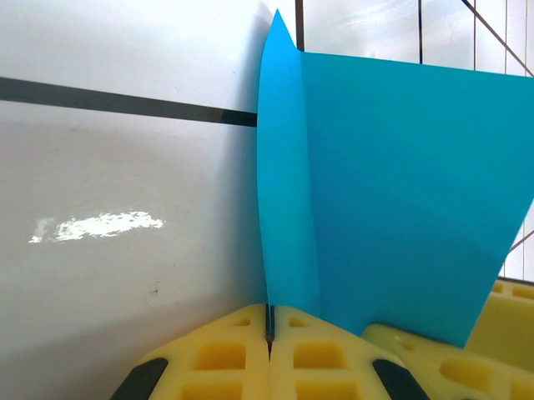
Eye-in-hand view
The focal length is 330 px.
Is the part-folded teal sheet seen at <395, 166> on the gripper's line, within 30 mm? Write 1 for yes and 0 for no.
0

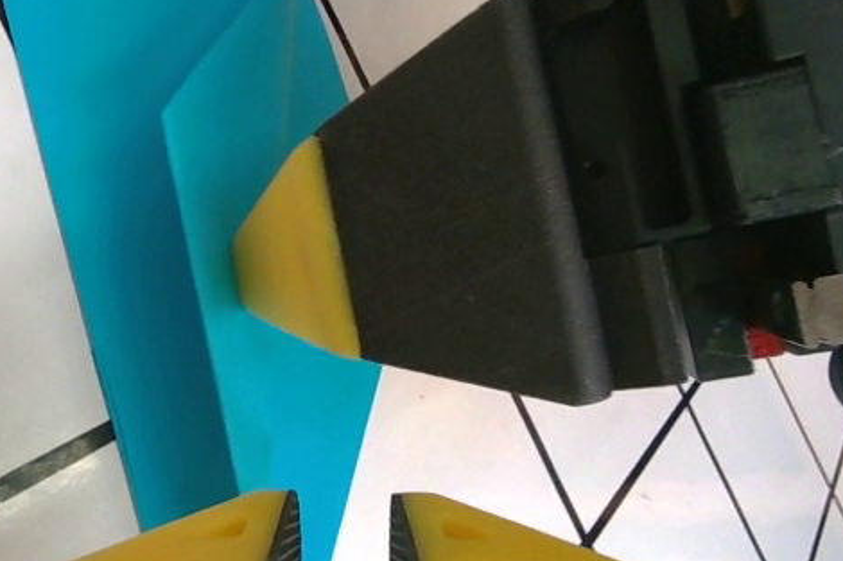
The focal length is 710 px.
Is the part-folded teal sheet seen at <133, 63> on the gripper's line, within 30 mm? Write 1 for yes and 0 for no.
0

